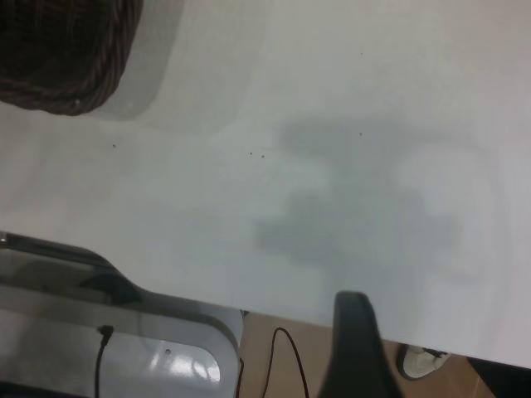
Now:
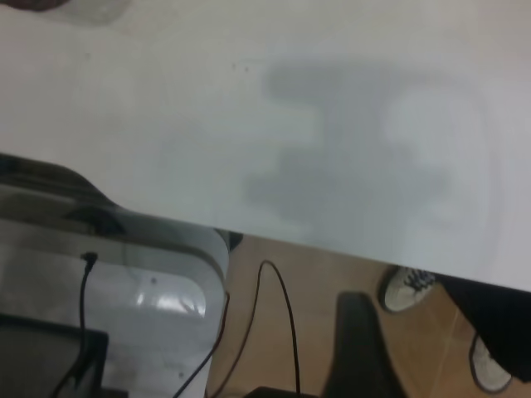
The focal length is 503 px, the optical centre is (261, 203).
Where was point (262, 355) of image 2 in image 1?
out of view
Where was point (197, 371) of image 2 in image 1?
out of view
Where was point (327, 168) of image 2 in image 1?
[338, 250]
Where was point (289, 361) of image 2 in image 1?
out of view
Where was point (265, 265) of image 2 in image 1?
[279, 332]
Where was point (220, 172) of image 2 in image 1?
[235, 253]
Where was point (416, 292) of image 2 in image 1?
[435, 358]
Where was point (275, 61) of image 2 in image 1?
[287, 150]
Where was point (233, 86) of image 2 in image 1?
[248, 173]
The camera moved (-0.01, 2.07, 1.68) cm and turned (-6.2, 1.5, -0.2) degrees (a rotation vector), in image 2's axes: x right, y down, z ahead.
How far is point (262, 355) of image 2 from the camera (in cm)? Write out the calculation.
Match in image 1: out of view, so can't triangulate
Estimated depth ≈ 152.8 cm
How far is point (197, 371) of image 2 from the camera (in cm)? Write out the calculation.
Match in image 1: out of view, so can't triangulate
Estimated depth ≈ 77.4 cm
